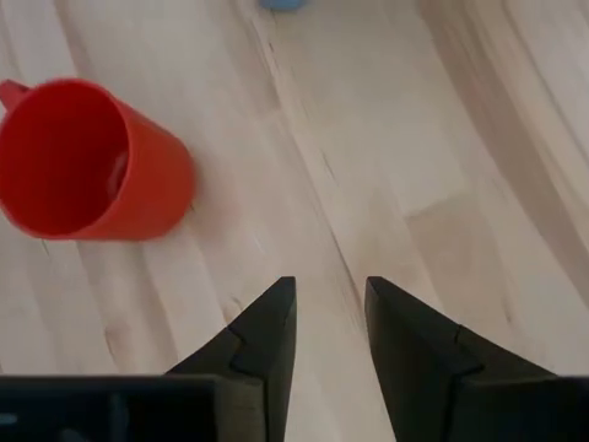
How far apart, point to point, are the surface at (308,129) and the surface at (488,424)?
approximately 24.5 cm

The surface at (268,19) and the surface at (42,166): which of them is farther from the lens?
the surface at (268,19)

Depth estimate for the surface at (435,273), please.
approximately 25.7 cm

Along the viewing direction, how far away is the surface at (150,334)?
approximately 28.8 cm

